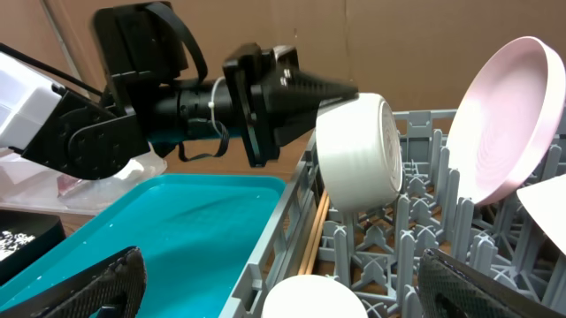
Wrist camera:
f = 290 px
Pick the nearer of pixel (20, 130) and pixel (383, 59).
Pixel (20, 130).
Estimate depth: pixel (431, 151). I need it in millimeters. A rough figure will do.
420 mm.
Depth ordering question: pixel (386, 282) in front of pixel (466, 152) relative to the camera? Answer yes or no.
Yes.
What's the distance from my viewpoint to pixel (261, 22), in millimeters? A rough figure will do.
578 mm.
